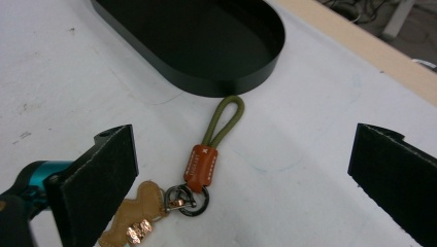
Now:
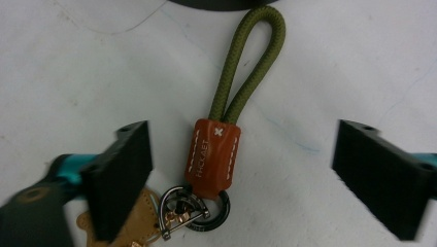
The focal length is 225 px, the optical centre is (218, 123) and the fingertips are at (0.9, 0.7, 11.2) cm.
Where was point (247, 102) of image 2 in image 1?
[223, 139]
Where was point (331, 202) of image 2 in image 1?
[276, 204]
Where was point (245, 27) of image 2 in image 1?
[223, 103]
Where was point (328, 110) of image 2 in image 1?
[270, 148]
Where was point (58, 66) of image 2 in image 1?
[121, 118]
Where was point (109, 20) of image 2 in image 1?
[153, 98]
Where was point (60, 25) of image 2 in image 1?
[127, 99]
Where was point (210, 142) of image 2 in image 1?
[200, 156]
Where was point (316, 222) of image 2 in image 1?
[267, 218]
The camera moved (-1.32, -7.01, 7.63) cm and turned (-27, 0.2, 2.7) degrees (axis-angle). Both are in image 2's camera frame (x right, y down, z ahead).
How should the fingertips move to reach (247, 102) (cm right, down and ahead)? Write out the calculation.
Same point in image 1: (223, 139)
Lens distortion: small
Corrected for the turn = (223, 139) rotated by (27, -0.2, -2.7) degrees = (221, 28)
Shift in y = 28 - 102 = -74 px
Pixels from centre = 28 - 123 = -95 px
Depth = (focal length × move down - pixels from centre × move ahead) / shift = (225 × (-7.01) - (-95) × 7.63) / (-74) = (-1577.25 - (-724.85)) / (-74) = -852.4 / (-74) = 11.5 cm
Right of the camera = (x - centre x) × depth / focal length = (247 - 218) × 11.5 / 225 = 1.5 cm
Down from the camera = (y - centre y) × depth / focal length = (102 - 123) × 11.5 / 225 = -1.1 cm
From the fingertips = (right, down, depth) - fingertips = (1.5, -1.1, 11.5) - (0.9, 0.7, 11.2) = (0.6, -1.8, 0.3) cm
Is that point where the fingertips would close? maybe
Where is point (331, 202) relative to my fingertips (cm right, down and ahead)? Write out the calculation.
Same point in image 1: (276, 204)
Lens distortion: small
Corrected for the turn = (276, 204) rotated by (27, -0.2, -2.7) degrees = (273, 92)
Shift in y = 92 - 202 = -110 px
Pixels from centre = 92 - 123 = -31 px
Depth = (focal length × move down - pixels from centre × move ahead) / shift = (225 × (-7.01) - (-31) × 7.63) / (-110) = (-1577.25 - (-236.53)) / (-110) = -1340.72 / (-110) = 12.2 cm
Right of the camera = (x - centre x) × depth / focal length = (331 - 218) × 12.2 / 225 = 6.1 cm
Down from the camera = (y - centre y) × depth / focal length = (202 - 123) × 12.2 / 225 = 4.3 cm
From the fingertips = (right, down, depth) - fingertips = (6.1, 4.3, 12.2) - (0.9, 0.7, 11.2) = (5.2, 3.6, 1.0) cm
Is that point where the fingertips would close? no
